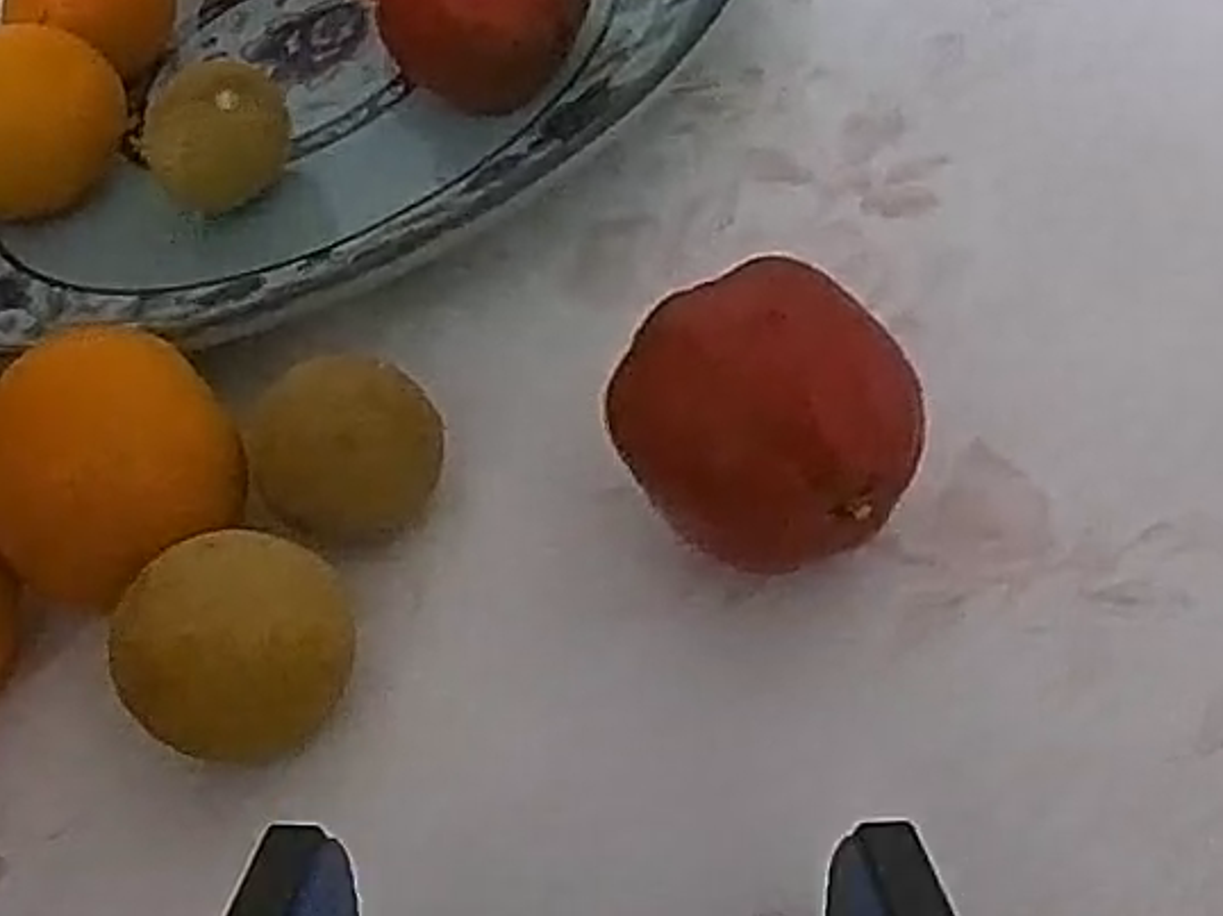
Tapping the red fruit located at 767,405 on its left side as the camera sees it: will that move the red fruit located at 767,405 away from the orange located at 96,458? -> yes
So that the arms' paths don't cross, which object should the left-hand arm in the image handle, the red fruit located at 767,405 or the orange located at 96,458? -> the orange
